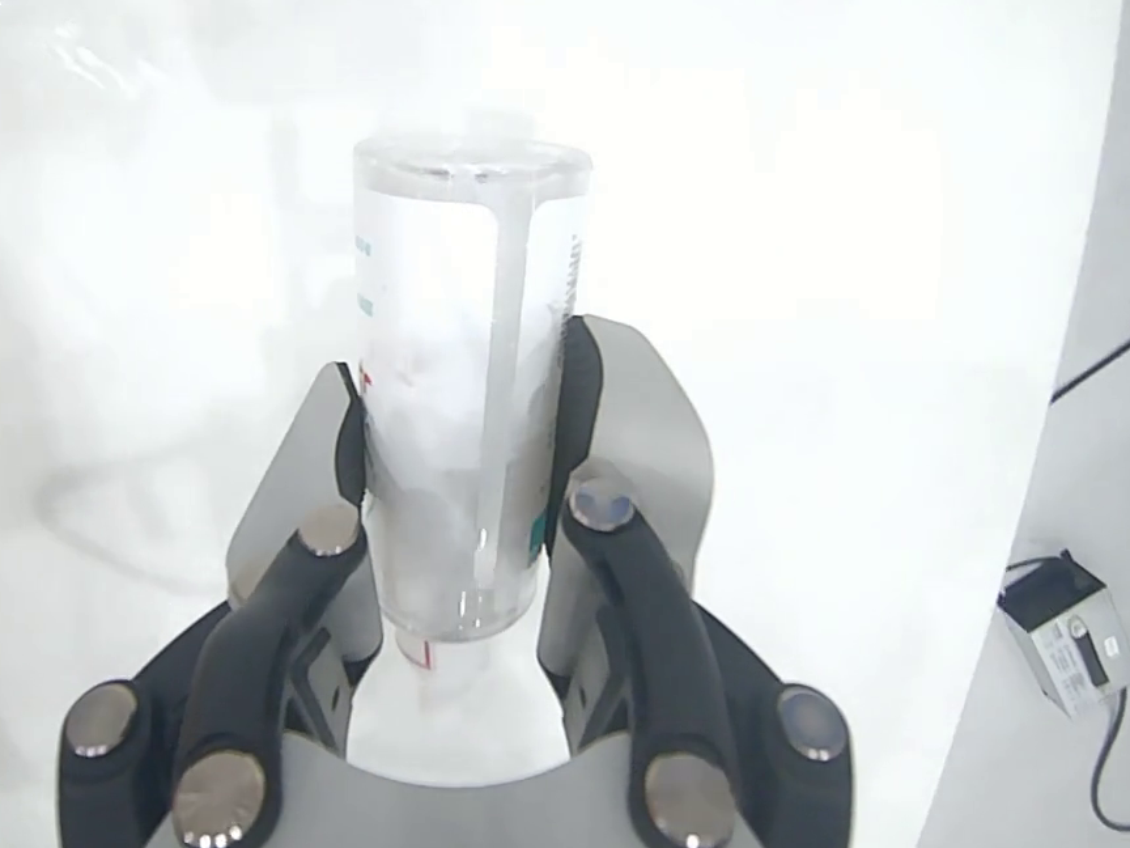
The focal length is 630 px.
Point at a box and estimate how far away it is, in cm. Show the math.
Pixel: (1058, 611)
Endpoints: (1035, 566), (1106, 698)
Apparent span = √((1106 − 1035)² + (698 − 566)²) = 150 px
True span ≈ 21.6 cm
Depth = focal length × true span / apparent span = 630 × 21.6 / 150 = 90.7 cm
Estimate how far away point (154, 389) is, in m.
0.180
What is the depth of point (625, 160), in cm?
15.5
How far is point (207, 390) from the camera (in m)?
0.180
